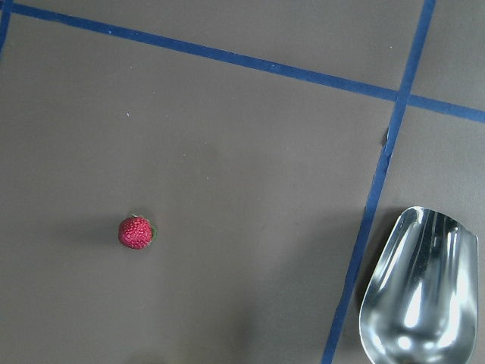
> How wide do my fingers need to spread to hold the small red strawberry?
3.4 cm, roughly.
